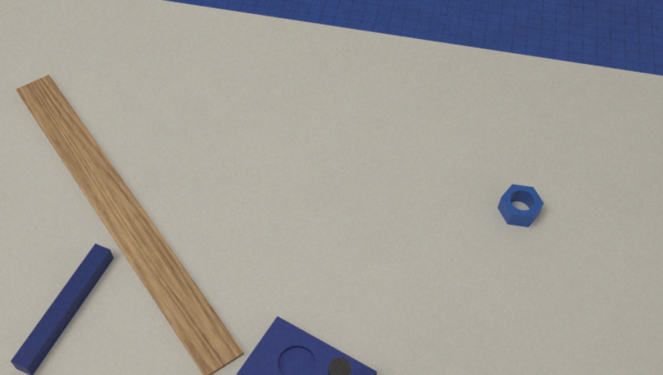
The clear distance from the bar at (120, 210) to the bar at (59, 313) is 0.7 cm.
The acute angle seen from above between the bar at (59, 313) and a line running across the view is 67 deg.
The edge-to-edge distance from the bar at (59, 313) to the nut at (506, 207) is 26.7 cm.
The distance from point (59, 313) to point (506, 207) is 30.2 cm.
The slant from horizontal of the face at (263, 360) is 0 deg.
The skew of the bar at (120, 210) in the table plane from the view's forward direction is 37 deg.
